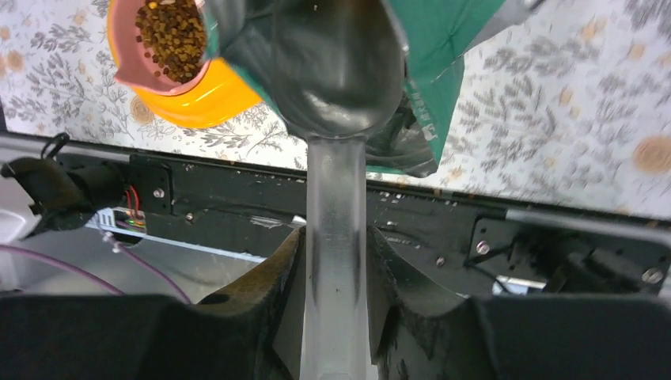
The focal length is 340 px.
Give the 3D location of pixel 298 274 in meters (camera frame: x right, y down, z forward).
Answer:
(-0.012, 0.024, 0.100)

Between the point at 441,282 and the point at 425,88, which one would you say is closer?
the point at 425,88

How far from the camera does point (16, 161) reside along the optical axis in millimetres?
379

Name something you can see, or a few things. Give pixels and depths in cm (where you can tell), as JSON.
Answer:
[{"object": "round pink bowl", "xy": [158, 77], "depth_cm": 42.4}, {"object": "orange-yellow plastic feeder", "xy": [202, 103], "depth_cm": 41.1}, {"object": "clear plastic scoop", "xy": [336, 182]}, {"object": "dark-brown kibble pellets", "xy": [169, 32], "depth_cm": 39.5}]

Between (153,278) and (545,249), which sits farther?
(153,278)

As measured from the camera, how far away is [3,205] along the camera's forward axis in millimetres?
345

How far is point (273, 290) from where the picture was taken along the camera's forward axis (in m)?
0.082

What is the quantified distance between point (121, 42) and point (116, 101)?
103mm

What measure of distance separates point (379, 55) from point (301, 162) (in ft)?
1.076

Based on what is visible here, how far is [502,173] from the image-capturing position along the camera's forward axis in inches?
15.07

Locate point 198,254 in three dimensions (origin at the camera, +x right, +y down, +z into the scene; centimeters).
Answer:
(-21.1, 9.1, 51.1)

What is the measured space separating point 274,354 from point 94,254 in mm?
638

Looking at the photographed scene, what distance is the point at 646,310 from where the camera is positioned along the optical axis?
3.3 centimetres

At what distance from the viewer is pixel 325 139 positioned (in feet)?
0.431

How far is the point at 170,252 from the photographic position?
1.718 ft

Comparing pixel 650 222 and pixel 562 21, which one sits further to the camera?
pixel 650 222

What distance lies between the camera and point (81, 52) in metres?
0.469

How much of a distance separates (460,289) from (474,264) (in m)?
0.039
